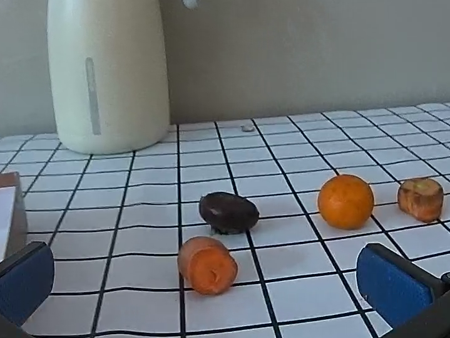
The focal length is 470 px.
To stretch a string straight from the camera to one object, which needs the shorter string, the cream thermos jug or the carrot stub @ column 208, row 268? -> The carrot stub
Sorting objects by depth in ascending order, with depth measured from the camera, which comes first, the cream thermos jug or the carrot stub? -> The carrot stub
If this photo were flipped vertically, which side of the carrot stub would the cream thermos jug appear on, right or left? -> Left
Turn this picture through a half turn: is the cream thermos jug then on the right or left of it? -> Right
